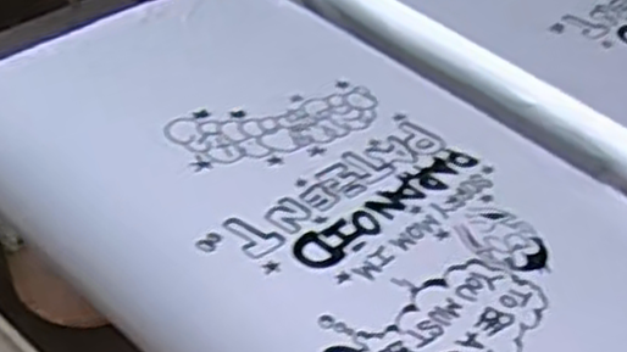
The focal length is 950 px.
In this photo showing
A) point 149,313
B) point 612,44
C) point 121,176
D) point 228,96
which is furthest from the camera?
point 612,44

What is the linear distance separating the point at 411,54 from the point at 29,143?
440 millimetres

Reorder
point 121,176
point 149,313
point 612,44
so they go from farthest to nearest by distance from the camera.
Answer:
1. point 612,44
2. point 121,176
3. point 149,313

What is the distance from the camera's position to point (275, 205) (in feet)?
2.540

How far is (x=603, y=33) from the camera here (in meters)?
1.017

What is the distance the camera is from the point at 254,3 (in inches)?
39.21

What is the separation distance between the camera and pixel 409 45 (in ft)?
3.422

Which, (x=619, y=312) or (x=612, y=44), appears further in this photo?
(x=612, y=44)

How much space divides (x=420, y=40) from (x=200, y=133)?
0.302m

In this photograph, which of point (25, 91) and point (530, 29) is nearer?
point (25, 91)

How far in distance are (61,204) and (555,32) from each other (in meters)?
0.549

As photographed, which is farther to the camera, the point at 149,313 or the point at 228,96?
the point at 228,96

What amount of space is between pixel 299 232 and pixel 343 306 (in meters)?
0.084

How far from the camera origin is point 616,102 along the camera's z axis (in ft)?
3.177

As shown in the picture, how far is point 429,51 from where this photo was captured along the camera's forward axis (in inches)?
39.85

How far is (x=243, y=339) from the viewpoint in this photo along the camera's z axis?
66.8 cm

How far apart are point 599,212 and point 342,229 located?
0.727 feet

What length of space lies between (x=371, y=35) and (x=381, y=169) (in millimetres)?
313

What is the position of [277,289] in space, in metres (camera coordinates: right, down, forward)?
(-0.027, 0.085, 0.706)

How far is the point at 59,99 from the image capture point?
2.749 feet

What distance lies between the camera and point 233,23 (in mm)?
961

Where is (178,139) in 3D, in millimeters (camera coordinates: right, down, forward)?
(-117, -31, 827)

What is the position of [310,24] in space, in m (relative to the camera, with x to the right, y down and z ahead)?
(-0.003, -0.152, 0.974)
